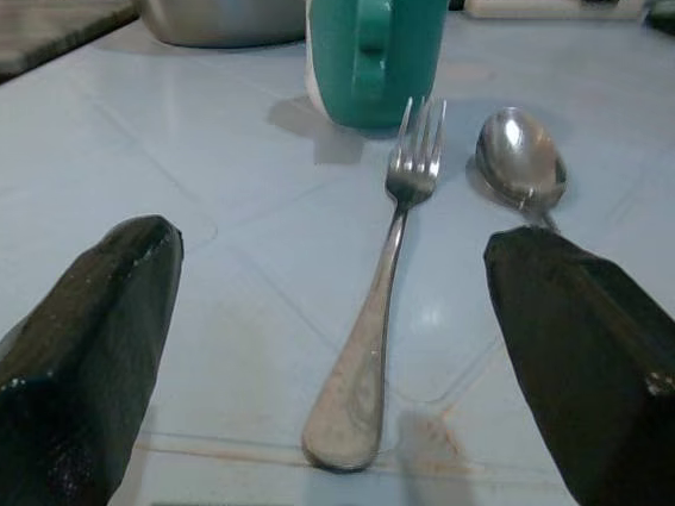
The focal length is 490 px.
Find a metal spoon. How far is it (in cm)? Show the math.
Position in the image: (520, 164)
Endpoints: (480, 134), (563, 189)
Size in the image = √((563 - 480)² + (189 - 134)²) = 100 px
Physical size ≈ 5.0 cm
Depth = focal length · physical size / size in the image = 490 · 5.0 / 100 = 24.5 cm
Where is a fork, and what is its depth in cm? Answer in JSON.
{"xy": [343, 429], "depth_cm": 12.9}
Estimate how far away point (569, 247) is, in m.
0.083
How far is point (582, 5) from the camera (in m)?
0.557
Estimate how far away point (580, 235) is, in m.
0.200
